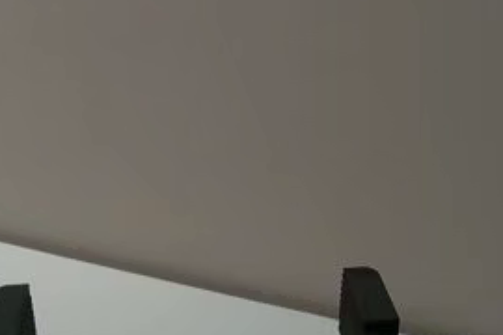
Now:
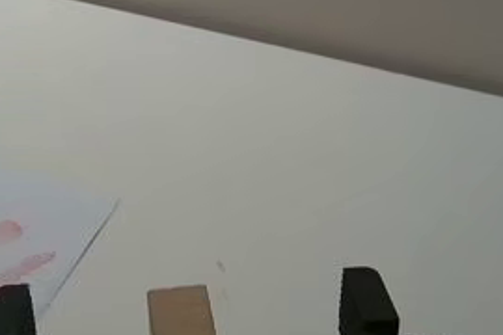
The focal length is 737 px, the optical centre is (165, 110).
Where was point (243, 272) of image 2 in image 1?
out of view
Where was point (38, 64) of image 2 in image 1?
hidden
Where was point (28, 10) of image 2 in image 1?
[6, 265]
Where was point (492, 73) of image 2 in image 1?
[415, 317]
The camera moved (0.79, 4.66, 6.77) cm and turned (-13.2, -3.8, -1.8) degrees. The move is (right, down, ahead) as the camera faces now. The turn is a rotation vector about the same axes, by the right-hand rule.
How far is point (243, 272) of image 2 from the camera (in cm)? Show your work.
Match in image 1: out of view, so can't triangulate
Estimated depth ≈ 28.9 cm
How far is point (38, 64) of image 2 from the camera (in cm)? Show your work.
Match in image 1: hidden, so can't triangulate
Estimated depth ≈ 40.2 cm
